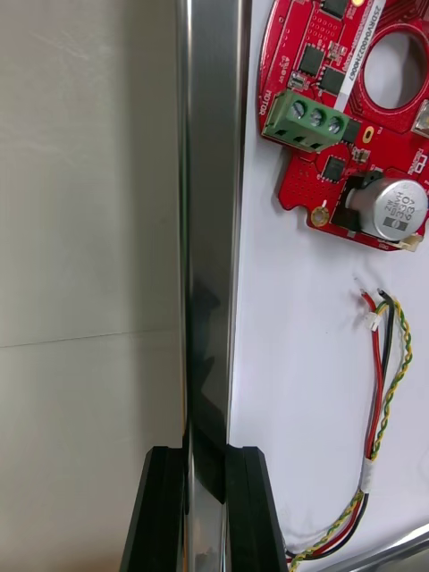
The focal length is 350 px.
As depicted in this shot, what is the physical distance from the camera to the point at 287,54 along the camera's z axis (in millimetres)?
116

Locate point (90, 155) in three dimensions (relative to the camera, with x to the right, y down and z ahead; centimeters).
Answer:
(-3.7, -4.2, 11.3)

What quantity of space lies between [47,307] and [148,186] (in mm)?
58

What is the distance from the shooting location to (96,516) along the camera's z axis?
0.177 m

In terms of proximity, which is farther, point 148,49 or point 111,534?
point 111,534

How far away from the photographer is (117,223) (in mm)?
122

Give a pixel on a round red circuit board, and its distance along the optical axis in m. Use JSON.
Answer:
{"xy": [298, 182], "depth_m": 0.135}

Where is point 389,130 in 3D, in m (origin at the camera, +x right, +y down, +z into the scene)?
(0.069, -0.059, 0.133)

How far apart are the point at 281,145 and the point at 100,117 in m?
0.064

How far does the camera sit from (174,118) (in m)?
0.116

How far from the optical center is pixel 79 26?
0.324 feet

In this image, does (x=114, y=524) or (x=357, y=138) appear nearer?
(x=357, y=138)

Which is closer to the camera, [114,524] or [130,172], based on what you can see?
[130,172]

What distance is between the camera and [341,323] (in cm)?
17.1

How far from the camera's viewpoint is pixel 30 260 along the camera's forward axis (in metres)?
0.122

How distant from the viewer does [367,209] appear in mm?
129

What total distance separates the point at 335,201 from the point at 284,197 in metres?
0.021
